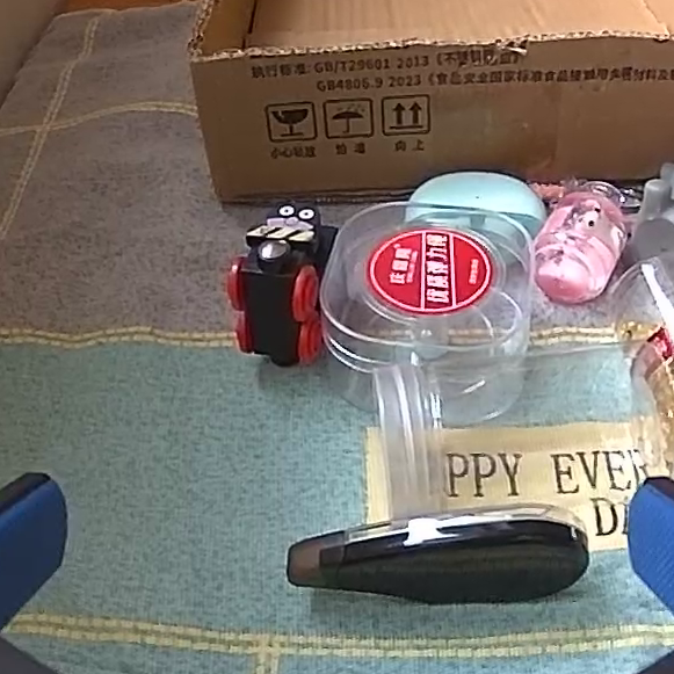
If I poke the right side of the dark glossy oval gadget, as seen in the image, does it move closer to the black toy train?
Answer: Yes
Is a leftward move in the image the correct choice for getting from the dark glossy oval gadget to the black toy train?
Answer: Yes
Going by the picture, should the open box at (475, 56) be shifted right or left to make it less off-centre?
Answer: Left
